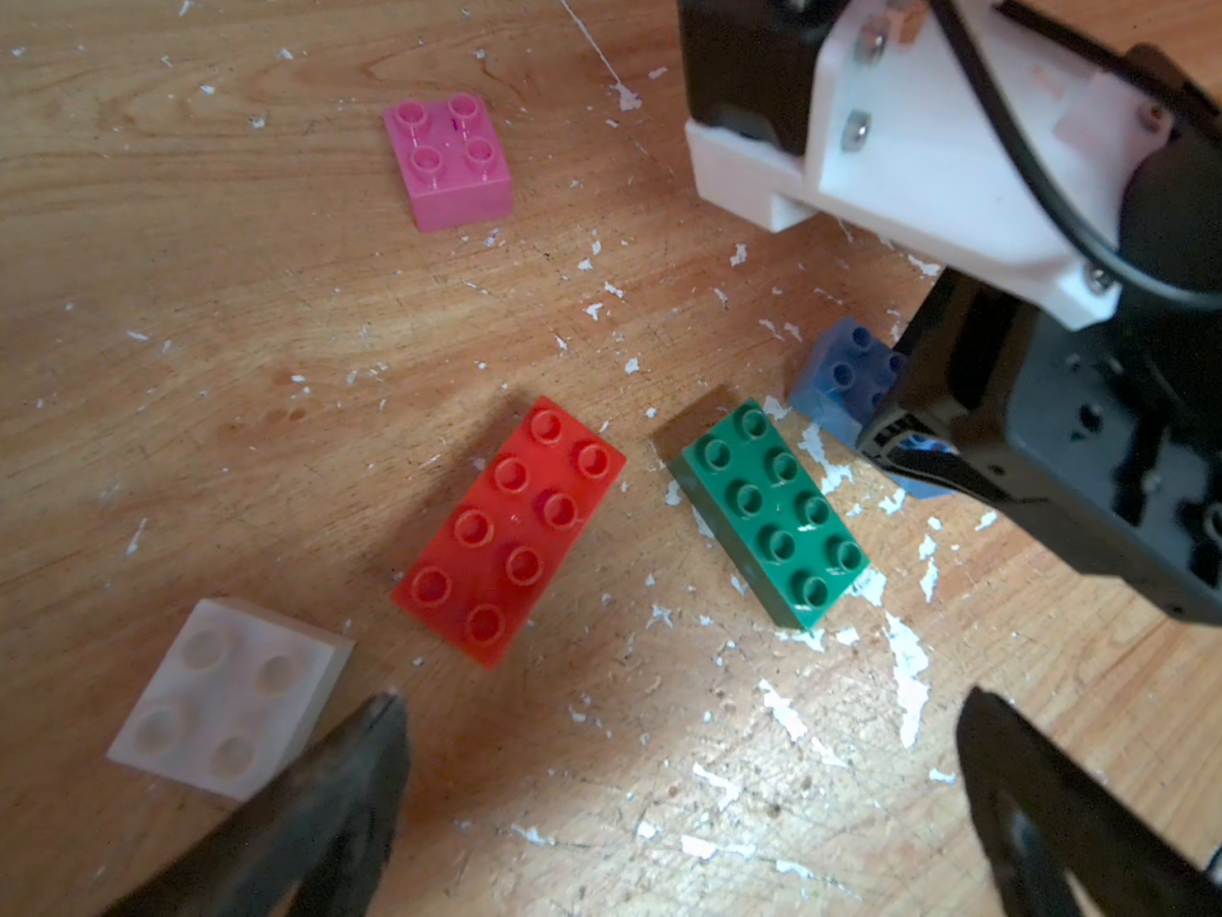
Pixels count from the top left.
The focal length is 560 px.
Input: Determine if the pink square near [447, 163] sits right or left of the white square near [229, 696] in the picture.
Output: right
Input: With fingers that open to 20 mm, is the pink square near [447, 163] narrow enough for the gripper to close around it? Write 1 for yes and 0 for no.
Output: 0
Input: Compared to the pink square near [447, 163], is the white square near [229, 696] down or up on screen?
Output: down
